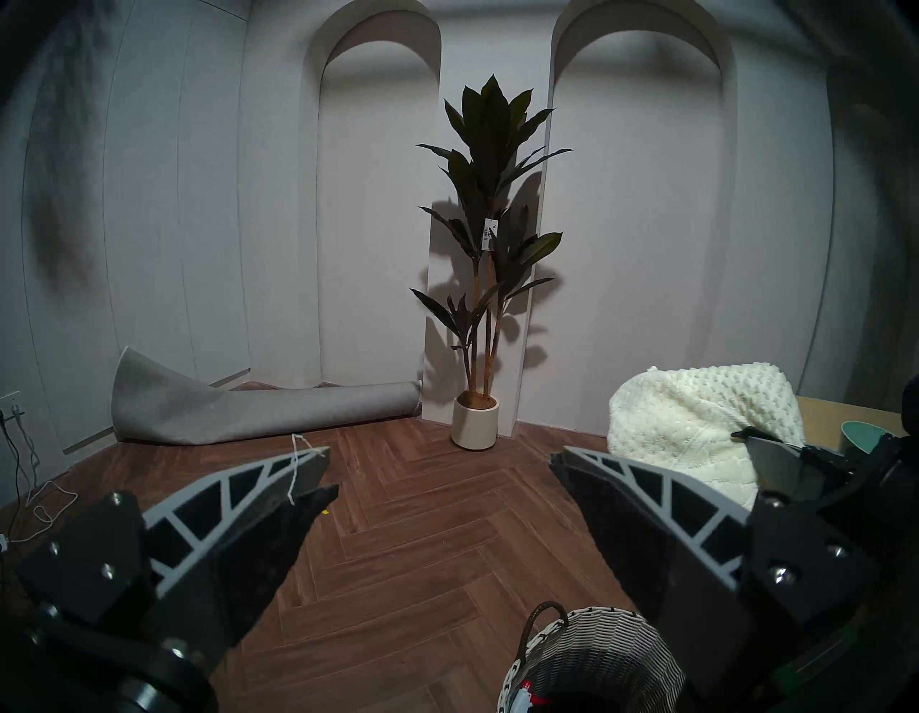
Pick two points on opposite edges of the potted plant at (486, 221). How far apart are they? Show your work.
Real size: about 145.3 cm
Edges: (463, 447), (500, 89)
Apparent size = sqrt((500 - 463)^2 + (447 - 89)^2) = 360 px
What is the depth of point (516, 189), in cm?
147.1
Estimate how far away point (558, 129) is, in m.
1.53
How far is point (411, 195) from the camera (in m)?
1.80
